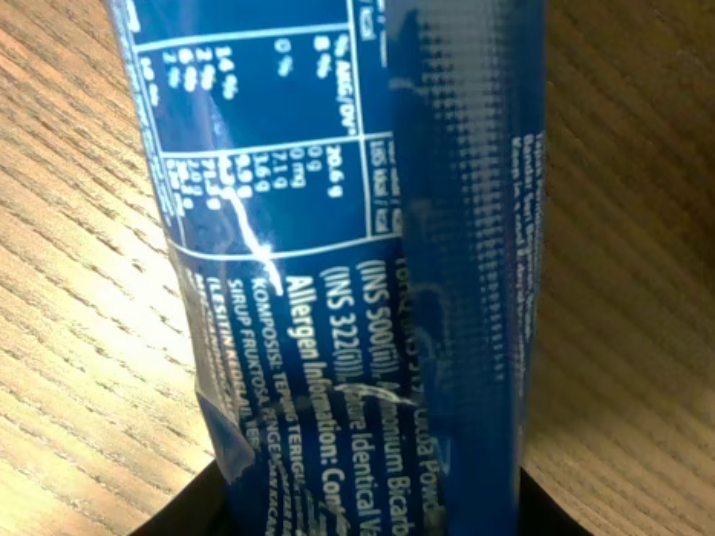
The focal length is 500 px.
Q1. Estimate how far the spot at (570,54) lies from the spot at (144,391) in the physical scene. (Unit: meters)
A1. Roughly 0.093 m.

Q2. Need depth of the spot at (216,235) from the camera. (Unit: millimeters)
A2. 52 mm or so.

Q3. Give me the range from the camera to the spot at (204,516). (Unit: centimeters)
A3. I'd estimate 5.5 cm.

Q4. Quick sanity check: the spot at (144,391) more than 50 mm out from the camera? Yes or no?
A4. Yes.

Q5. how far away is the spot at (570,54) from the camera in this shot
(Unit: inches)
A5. It's about 2.9 in away.

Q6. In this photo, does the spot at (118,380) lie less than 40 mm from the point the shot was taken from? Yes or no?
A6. No.

